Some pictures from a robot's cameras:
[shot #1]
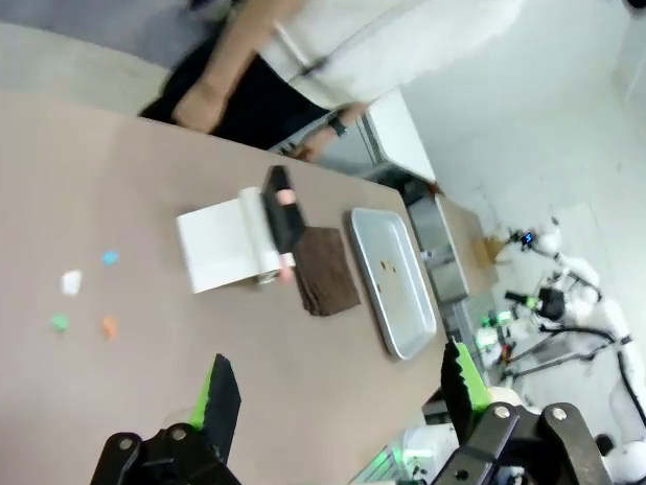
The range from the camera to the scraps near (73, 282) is 0.33m.
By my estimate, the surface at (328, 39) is 0.62m from the camera.
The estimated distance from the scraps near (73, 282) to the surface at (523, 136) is 3.95m.
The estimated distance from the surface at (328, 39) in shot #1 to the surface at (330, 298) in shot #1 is 0.48m.
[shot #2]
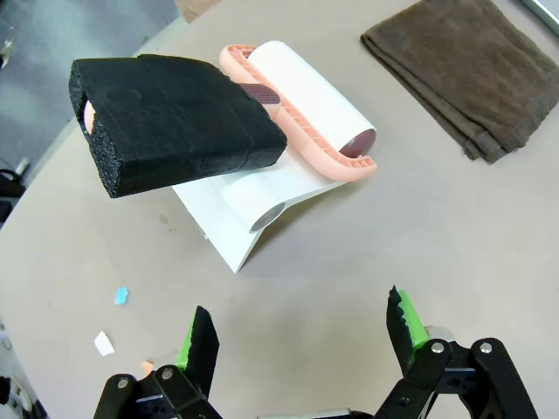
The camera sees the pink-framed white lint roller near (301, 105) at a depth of 0.18m.
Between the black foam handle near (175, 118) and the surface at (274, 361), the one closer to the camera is the black foam handle near (175, 118).
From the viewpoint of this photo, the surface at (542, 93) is 0.22m away.
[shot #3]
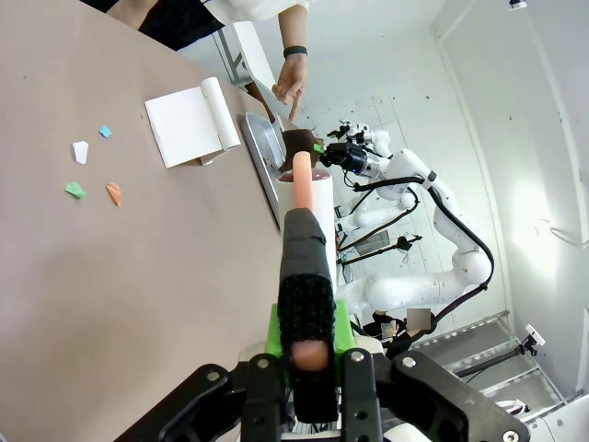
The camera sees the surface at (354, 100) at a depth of 3.71m.
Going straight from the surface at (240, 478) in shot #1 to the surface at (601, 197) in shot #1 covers 3.82m.
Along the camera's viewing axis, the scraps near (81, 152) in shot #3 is 0.27m out.
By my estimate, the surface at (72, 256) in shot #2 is 0.27m from the camera.
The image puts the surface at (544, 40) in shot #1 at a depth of 2.34m.
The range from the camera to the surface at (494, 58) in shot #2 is 0.23m.
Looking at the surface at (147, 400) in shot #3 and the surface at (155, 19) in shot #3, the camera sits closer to the surface at (147, 400) in shot #3.
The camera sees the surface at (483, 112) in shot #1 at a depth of 3.29m.
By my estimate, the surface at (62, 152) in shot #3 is 0.24m from the camera.
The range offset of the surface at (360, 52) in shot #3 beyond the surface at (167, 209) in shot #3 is 3.10m.
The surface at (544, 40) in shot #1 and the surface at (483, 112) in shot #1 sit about 1.03m from each other.
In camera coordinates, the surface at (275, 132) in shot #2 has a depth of 0.14m.
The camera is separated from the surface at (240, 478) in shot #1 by 0.40m.
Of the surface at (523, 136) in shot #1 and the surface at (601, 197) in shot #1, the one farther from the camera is the surface at (523, 136) in shot #1.
